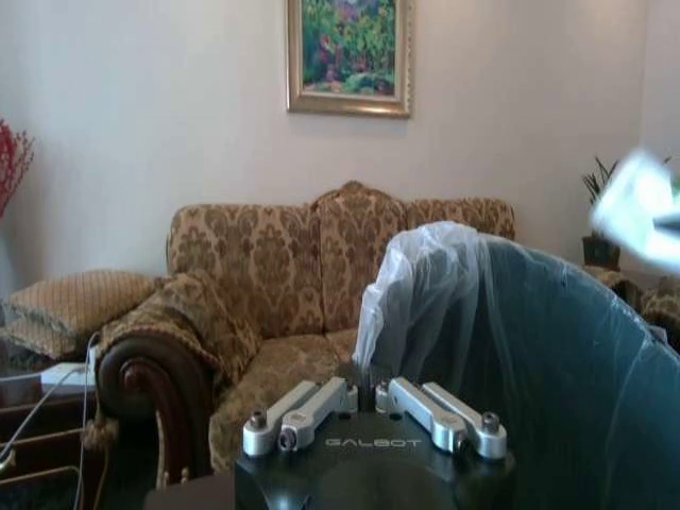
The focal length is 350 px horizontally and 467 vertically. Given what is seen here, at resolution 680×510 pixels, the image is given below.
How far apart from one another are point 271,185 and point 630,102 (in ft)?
9.572

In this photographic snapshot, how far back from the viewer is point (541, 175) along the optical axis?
8.337ft

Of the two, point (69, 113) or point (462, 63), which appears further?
point (462, 63)

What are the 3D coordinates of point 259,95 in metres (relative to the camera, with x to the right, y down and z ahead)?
(-0.465, -0.692, 1.957)

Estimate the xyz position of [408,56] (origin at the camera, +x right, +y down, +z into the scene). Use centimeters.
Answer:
(42.0, -94.4, 215.6)

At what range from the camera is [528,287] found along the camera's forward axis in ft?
0.898

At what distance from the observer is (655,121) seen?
2760 millimetres

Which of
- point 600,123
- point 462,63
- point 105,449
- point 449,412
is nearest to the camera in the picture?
point 449,412

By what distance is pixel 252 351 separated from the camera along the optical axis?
4.696ft

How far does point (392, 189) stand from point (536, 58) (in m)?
1.336

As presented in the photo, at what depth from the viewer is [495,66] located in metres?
2.372

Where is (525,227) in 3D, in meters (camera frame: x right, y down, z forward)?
(1.360, -0.164, 2.529)

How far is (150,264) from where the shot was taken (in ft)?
6.089

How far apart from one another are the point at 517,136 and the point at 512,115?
121mm

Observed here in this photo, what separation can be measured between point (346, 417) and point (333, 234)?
1688mm

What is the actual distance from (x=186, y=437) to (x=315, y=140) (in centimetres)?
139.5

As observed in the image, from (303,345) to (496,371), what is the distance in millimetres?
1355

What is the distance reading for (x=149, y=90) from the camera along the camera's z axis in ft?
5.920

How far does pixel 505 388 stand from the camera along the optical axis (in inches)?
10.89

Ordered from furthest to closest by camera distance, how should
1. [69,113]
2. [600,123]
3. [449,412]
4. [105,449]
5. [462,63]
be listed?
[600,123], [462,63], [69,113], [105,449], [449,412]

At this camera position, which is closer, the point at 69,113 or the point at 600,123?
the point at 69,113

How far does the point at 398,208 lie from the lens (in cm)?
196.4

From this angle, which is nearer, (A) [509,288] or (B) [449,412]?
(B) [449,412]
